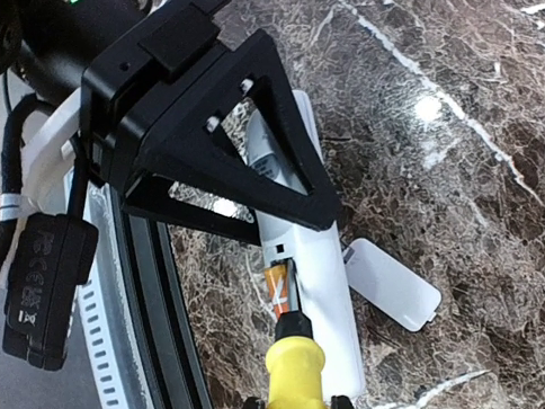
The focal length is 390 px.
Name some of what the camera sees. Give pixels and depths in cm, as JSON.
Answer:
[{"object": "yellow-handled screwdriver", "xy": [294, 380], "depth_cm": 9.5}, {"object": "small white rounded cover", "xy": [392, 282], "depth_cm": 20.4}]

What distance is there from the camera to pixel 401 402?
0.191 metres

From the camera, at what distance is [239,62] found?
0.420ft

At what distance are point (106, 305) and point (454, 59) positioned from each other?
327mm

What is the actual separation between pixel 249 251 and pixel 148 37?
0.168m

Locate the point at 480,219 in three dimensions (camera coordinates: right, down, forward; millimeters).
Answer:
(114, 7, 192)

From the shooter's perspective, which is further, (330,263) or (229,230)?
(229,230)

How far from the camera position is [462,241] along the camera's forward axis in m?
0.194

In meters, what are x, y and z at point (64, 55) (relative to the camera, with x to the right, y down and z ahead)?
(-0.078, -0.055, 0.123)

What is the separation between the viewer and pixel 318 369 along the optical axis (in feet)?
0.336

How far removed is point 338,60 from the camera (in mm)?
251

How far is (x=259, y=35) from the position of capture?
135mm

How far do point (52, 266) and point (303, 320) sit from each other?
0.275 ft

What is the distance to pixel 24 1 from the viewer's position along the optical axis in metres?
0.117

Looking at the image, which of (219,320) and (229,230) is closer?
(229,230)

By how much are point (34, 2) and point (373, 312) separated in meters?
0.227

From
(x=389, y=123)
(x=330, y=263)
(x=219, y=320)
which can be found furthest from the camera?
(x=219, y=320)

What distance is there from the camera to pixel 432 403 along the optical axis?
18.3 centimetres
